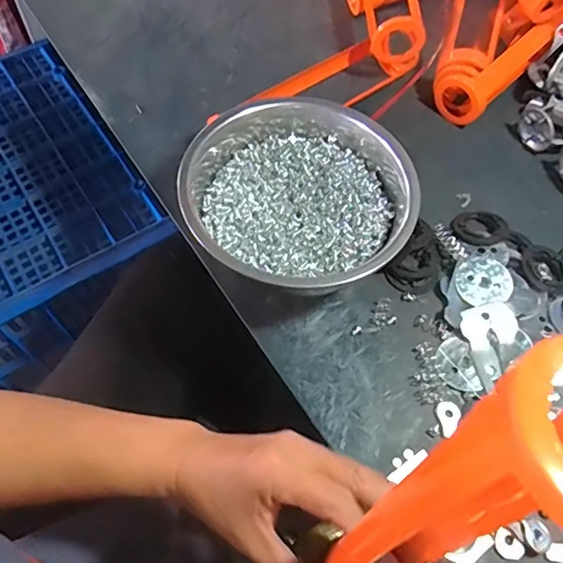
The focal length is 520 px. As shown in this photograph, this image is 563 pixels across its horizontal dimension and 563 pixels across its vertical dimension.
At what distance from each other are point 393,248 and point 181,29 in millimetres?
390

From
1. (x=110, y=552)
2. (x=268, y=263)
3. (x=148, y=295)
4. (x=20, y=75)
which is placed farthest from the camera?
(x=20, y=75)

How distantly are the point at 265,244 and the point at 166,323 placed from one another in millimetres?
157

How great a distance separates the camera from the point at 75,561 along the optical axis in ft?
1.359

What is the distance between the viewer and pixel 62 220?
27.93 inches

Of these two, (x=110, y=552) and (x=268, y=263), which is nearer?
(x=268, y=263)

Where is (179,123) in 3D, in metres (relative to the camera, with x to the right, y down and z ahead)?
(-0.106, -0.164, 0.535)

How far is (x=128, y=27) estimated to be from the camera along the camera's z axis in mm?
594

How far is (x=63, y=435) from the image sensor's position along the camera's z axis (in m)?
0.326

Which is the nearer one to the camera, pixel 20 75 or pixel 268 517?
pixel 268 517

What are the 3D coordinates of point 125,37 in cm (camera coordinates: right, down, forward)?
(-17.8, -27.8, 58.6)

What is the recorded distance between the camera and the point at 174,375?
49.1 cm

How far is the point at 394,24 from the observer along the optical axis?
0.509 metres

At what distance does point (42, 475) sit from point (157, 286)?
24.0cm

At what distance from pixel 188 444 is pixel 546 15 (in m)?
0.553

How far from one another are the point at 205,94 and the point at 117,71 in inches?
3.98

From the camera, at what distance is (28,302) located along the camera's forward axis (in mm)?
632

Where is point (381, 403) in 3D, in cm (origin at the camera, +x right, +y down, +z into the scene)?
(7.7, 9.5, 40.0)

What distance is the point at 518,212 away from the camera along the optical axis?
19.59 inches

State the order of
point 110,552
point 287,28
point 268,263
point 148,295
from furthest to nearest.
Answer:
1. point 287,28
2. point 148,295
3. point 110,552
4. point 268,263

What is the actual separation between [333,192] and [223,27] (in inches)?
11.45

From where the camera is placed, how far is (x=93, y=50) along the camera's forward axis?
577mm

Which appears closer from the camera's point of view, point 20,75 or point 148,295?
point 148,295
